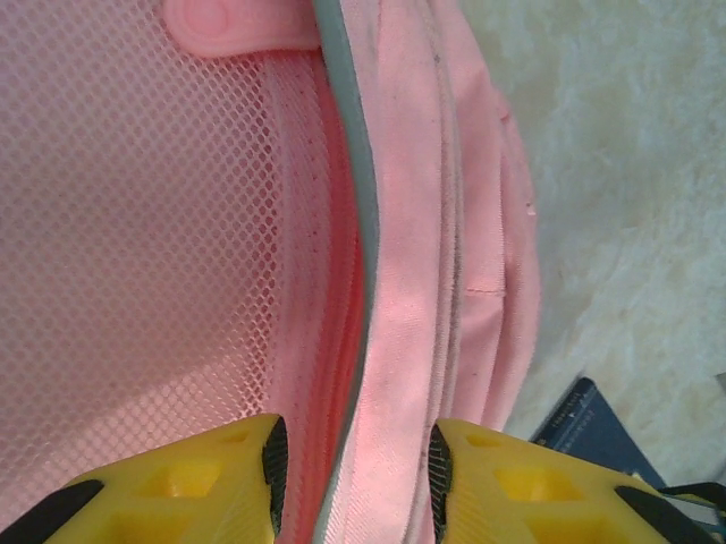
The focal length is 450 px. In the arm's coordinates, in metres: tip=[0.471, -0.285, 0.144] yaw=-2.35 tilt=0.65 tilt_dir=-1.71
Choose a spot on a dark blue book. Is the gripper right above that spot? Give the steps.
Dark blue book: pixel (583, 430)
Going straight down, the gripper lands at: (213, 332)
Error right in the image: about 0.262 m
Error up in the image: about -0.100 m
Image right, in the arm's axes = (cos(yaw), sin(yaw)) = (cos(-2.35), sin(-2.35)) = (-0.703, -0.711)
Image up, in the arm's axes = (-sin(yaw), cos(yaw)) = (0.711, -0.703)
Move = error right * image right + error up * image up = 0.262 * (-0.703, -0.711) + (-0.100) * (0.711, -0.703) = (-0.255, -0.116) m
Goal = tip + move = (0.471, -0.285) + (-0.255, -0.116) = (0.216, -0.401) m
Length of the move = sqrt((-0.255)^2 + (-0.116)^2) = 0.280 m
Lined up (within 0.02 m)? 0.280 >= 0.02, so no
